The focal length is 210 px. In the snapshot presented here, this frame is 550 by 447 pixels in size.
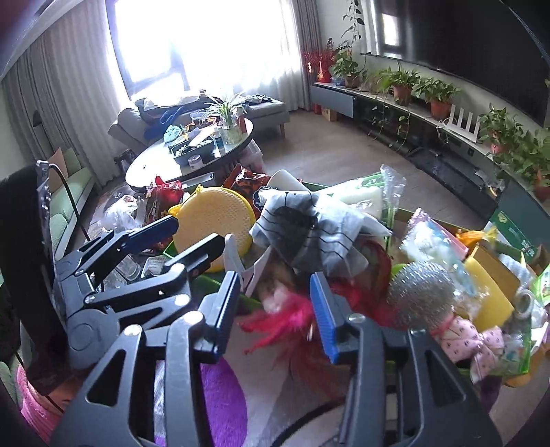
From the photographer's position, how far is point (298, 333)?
14.0cm

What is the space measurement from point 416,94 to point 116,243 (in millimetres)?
1634

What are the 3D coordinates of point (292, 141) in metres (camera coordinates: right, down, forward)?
(0.136, -0.703, 1.712)

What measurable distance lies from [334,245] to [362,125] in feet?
5.946

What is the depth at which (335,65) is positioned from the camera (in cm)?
144.9

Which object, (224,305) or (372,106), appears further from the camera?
(372,106)

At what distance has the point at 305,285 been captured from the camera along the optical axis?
178mm

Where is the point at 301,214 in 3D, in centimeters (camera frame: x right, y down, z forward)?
(2.3, -0.9, 19.7)

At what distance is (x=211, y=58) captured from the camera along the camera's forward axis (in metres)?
1.632

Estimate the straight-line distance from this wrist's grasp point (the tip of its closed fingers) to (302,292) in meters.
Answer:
0.046

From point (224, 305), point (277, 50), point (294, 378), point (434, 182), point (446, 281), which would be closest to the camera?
point (224, 305)

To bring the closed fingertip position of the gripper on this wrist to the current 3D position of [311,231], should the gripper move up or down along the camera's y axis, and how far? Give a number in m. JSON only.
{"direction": "up", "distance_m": 0.030}

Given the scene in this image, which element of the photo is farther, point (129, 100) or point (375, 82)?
point (129, 100)

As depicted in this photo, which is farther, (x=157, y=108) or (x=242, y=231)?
(x=157, y=108)

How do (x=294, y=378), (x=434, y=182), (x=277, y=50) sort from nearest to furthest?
1. (x=294, y=378)
2. (x=434, y=182)
3. (x=277, y=50)

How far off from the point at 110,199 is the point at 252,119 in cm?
153.2

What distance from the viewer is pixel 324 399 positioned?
0.560 ft

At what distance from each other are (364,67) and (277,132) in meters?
1.061

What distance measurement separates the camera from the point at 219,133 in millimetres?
821

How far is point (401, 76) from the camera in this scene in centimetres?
97.8

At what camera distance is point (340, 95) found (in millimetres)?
1581

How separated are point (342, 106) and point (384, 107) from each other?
1.618ft

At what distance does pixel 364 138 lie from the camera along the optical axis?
1.601m

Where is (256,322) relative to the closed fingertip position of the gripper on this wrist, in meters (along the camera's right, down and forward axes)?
(-0.017, 0.038, 0.019)

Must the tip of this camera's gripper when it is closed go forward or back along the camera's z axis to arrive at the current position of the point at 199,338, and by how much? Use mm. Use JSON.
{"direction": "back", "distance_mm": 60}

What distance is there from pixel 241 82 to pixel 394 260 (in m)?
2.377

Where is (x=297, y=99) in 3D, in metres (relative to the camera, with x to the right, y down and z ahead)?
(0.241, -1.478, 2.187)
